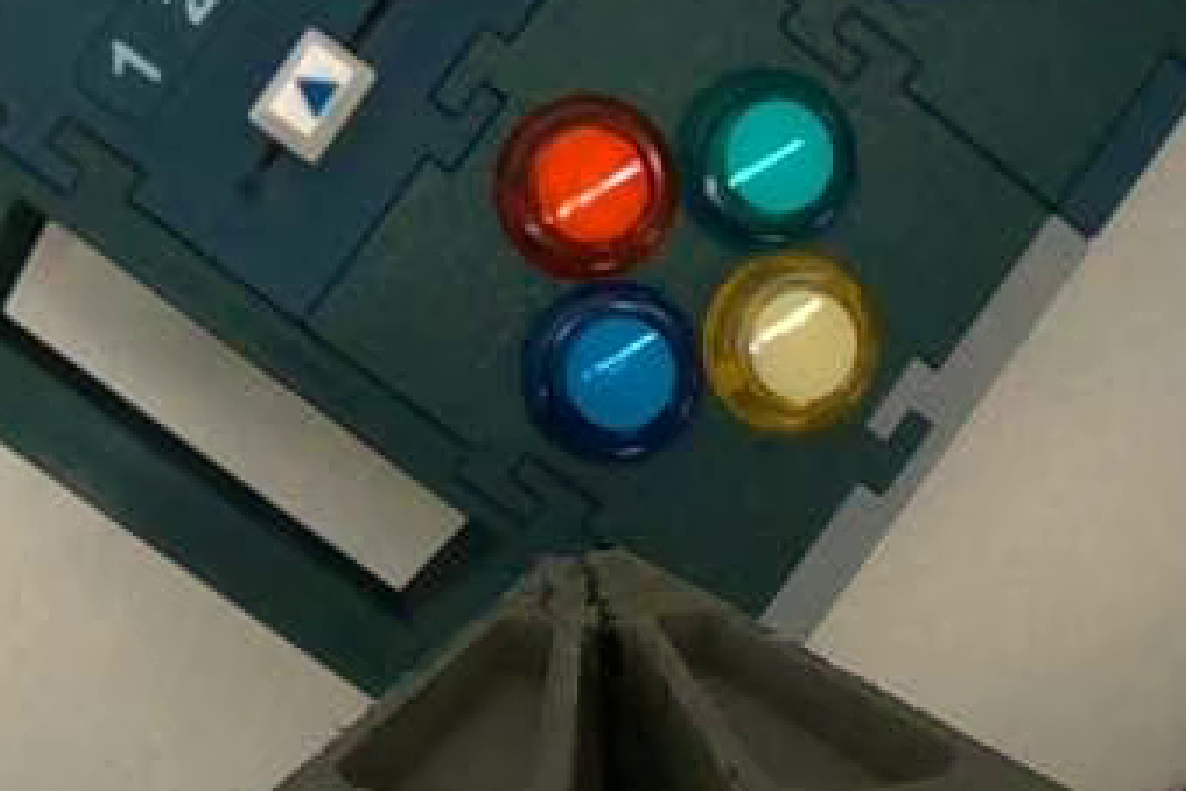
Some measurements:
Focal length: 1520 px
Operator: For a two-finger grasp, how wide is the coloured round button? Give it in centimetres.
Robot: The real-world width of the coloured round button is close to 3.2 centimetres.
Operator: At what distance from the camera does the coloured round button appear? Give it in centimetres.
Robot: The depth of the coloured round button is 26.3 centimetres.
Operator: Estimate the distance that separates the small white blocky bottom slider near [313, 99] and the coloured round button near [586, 187]. Give it in centimetres.
Robot: A string stretched from the small white blocky bottom slider to the coloured round button would measure 4.9 centimetres.
